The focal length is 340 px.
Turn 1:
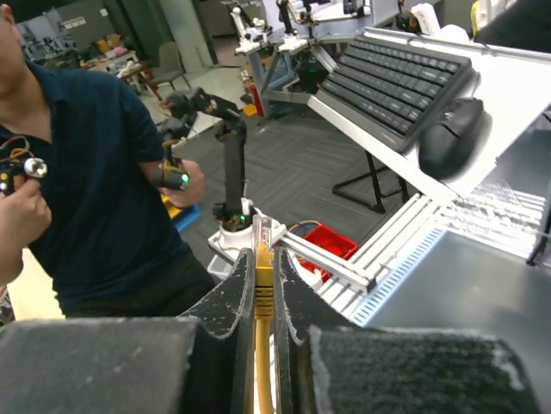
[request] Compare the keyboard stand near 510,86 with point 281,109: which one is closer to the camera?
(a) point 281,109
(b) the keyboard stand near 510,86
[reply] (b)
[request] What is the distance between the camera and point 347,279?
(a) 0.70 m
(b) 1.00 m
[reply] (a)
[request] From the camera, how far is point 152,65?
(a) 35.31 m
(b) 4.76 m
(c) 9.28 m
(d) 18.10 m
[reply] (b)
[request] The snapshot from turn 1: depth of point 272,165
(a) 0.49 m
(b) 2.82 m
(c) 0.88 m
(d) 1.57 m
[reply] (b)
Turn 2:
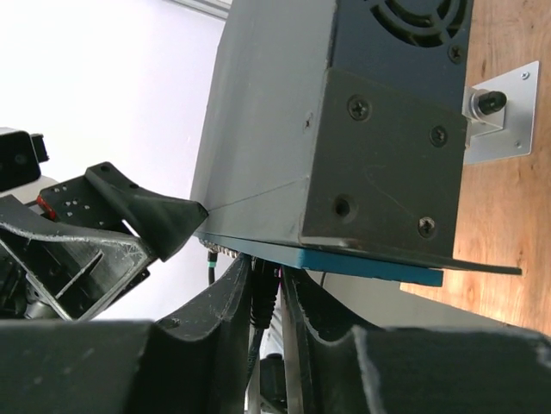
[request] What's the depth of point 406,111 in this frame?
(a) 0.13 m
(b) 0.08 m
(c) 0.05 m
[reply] (b)
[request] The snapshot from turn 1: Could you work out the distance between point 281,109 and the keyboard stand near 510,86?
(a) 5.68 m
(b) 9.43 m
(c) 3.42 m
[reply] (c)
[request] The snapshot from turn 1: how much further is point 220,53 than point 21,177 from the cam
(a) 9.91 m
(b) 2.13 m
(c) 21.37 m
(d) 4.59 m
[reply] (d)
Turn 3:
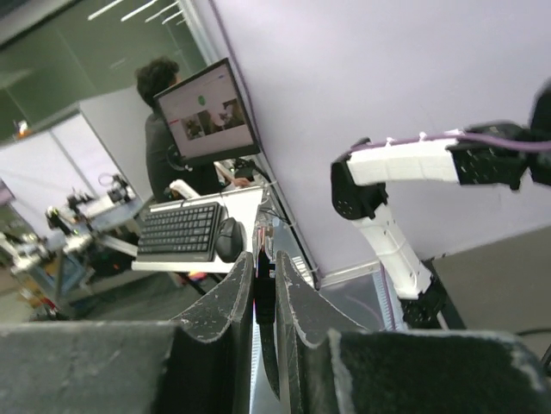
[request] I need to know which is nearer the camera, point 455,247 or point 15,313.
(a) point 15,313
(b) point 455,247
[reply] (b)
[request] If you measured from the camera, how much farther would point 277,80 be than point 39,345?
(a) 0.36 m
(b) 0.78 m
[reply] (b)
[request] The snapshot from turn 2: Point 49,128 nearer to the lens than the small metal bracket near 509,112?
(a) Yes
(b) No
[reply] (b)
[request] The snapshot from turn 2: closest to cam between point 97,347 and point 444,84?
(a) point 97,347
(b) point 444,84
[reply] (a)
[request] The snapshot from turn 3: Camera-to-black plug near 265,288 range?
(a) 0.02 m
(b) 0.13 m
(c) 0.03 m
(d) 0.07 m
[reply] (b)
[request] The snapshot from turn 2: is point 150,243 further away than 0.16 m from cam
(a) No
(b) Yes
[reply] (b)
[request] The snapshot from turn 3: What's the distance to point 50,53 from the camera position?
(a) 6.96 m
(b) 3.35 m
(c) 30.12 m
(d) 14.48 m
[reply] (b)
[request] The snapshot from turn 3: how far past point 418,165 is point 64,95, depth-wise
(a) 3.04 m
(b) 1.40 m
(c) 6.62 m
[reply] (a)
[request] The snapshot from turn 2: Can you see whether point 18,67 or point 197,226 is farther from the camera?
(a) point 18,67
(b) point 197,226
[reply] (a)
